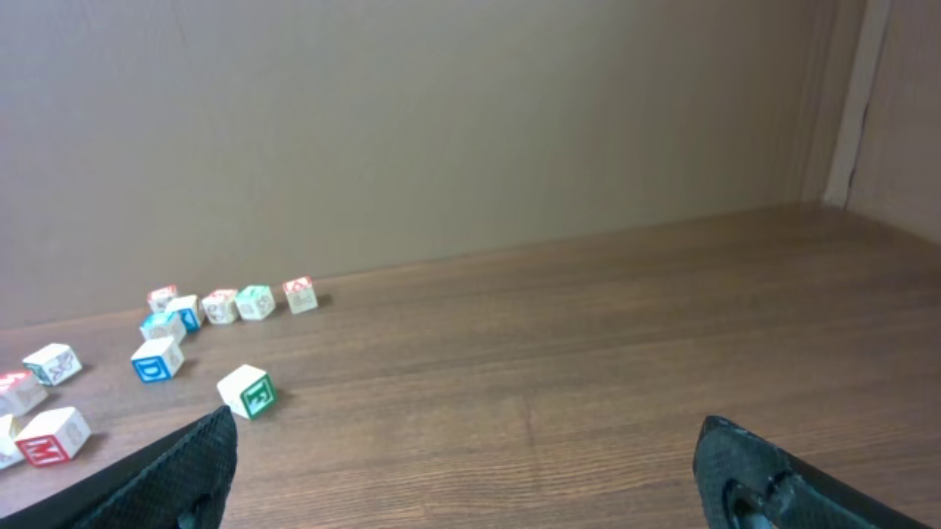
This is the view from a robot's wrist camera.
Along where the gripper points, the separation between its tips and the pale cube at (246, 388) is 0.237 metres.
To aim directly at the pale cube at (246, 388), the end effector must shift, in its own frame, down.
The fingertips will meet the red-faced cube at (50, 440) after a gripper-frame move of 0.327 metres left, 0.209 metres down and 0.205 metres forward.
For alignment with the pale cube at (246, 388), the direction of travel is left.
